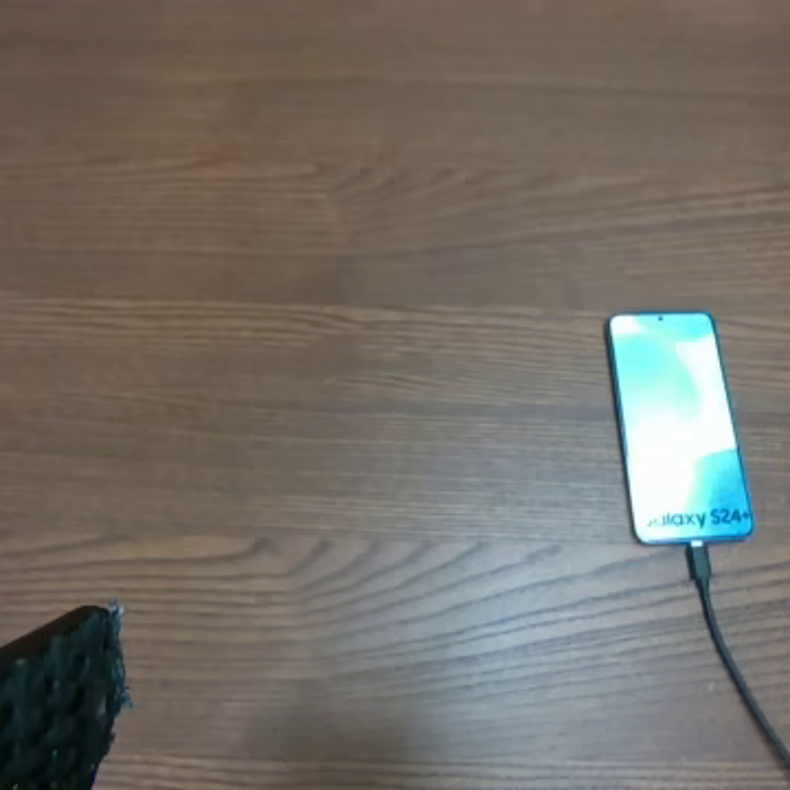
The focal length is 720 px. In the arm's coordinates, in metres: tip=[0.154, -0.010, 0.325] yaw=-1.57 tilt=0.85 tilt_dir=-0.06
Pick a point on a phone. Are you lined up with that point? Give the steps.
Phone: pixel (687, 481)
Where the gripper would land if lowered vertically: (419, 681)
Gap right in the image ≈ 0.165 m
Gap up in the image ≈ 0.120 m
Image right, in the arm's axes = (cos(yaw), sin(yaw)) = (cos(-1.57), sin(-1.57)) = (0.001, -1.000)
Image up, in the arm's axes = (-sin(yaw), cos(yaw)) = (1.000, 0.001)
Move = gap right * image right + gap up * image up = 0.165 * (0.001, -1.000) + 0.120 * (1.000, 0.001) = (0.120, -0.165) m
Goal = tip + move = (0.154, -0.010) + (0.120, -0.165) = (0.274, -0.175) m
Distance to move = sqrt(0.120^2 + (-0.165)^2) = 0.204 m
Lined up (within 0.02 m)? 0.204 >= 0.02, so no
